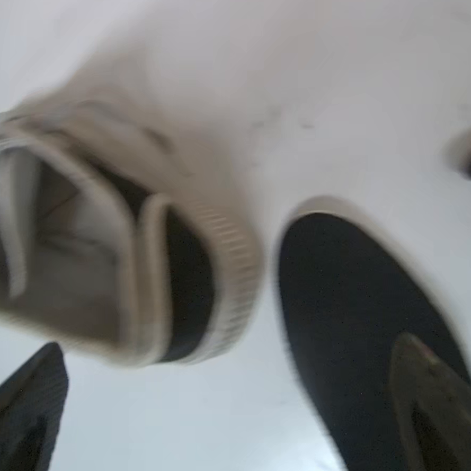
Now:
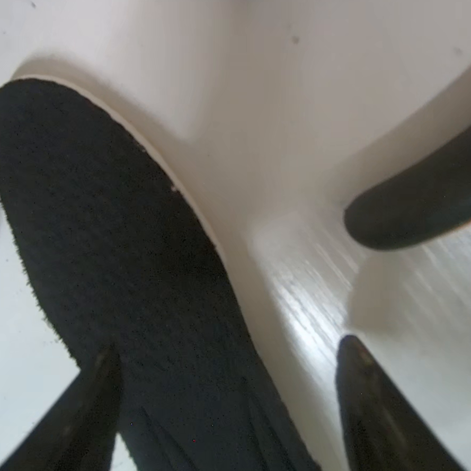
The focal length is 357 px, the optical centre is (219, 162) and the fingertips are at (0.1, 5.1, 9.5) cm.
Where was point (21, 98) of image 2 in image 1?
[320, 225]
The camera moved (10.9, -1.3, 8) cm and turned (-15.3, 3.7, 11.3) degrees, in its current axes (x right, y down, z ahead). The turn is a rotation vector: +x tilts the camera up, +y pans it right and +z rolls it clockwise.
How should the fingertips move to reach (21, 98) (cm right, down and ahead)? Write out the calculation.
Match in image 1: (320, 225)
Lens distortion: small
With the camera's turn undone = (320, 225) rotated by (15.3, -3.7, -11.3) degrees = (296, 111)
Disparity in x = 296 - 21 = 275 px
Pixels from centre = 296 - 219 = 77 px
Depth = (focal length * move right - pixels from centre * move ahead) / disparity = (357 * 10.9 - 77 * 8) / 275 = (3891.3 - 616) / 275 = 3275.3 / 275 = 11.9 cm
Right of the camera = (x - centre x) * depth / focal length = (21 - 219) * 11.9 / 357 = -6.6 cm
Down from the camera = (y - centre y) * depth / focal length = (98 - 162) * 11.9 / 357 = -2.1 cm
Offset = (right, down, depth) - fingertips = (-6.6, -2.1, 11.9) - (0.1, 5.1, 9.5) = (-6.7, -7.2, 2.4) cm
Between the fingers? no
